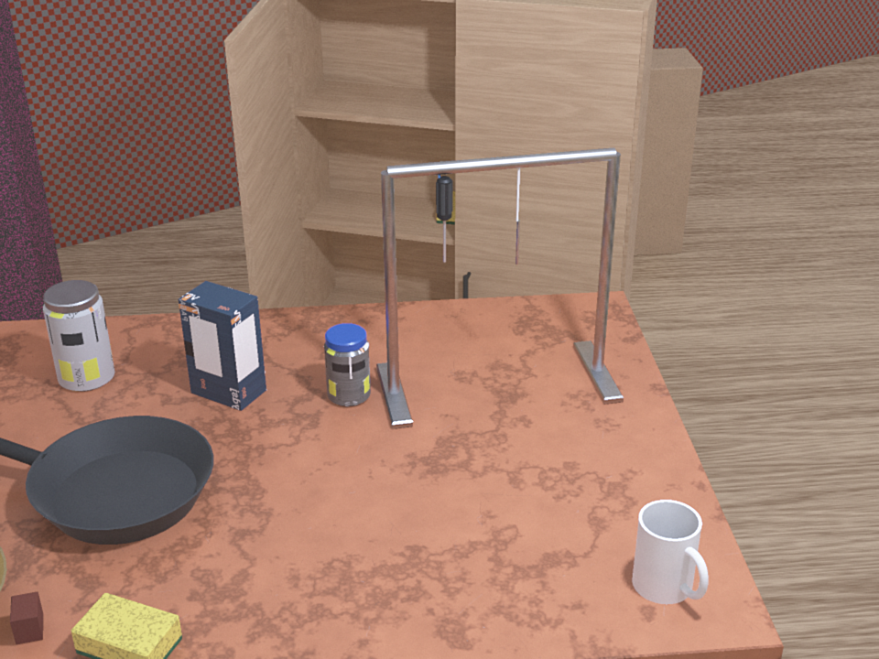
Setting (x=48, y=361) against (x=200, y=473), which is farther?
(x=48, y=361)

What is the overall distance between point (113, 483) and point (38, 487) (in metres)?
0.095

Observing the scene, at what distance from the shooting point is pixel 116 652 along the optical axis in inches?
51.40

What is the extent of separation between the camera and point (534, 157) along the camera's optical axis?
160.2 cm

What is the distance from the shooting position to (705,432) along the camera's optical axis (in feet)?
10.047

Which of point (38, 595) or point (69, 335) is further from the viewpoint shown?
point (69, 335)

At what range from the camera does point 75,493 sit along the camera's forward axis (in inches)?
61.94

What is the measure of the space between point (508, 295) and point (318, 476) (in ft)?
2.875

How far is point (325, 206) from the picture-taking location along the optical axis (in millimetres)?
2504

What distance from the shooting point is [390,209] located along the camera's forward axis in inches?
62.88

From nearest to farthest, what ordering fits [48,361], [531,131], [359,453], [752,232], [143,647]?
[143,647], [359,453], [48,361], [531,131], [752,232]

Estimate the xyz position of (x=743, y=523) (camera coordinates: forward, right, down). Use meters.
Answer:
(2.758, 0.705, 0.452)

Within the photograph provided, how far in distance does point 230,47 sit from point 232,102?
9.5 centimetres

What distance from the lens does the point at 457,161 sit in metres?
1.587

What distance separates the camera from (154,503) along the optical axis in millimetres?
1555

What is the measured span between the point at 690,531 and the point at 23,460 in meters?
0.871

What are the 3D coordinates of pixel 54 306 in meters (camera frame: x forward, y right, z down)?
(1.706, -0.553, -0.034)
